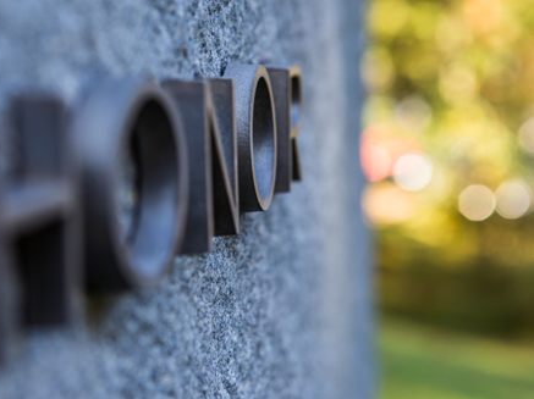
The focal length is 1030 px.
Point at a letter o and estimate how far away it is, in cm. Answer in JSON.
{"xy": [144, 175], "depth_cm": 54.8}
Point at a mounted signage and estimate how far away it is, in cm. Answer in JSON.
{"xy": [99, 189], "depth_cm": 47.4}
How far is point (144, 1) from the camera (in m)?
0.580
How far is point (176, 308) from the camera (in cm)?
61.8
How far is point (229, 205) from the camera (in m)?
0.631
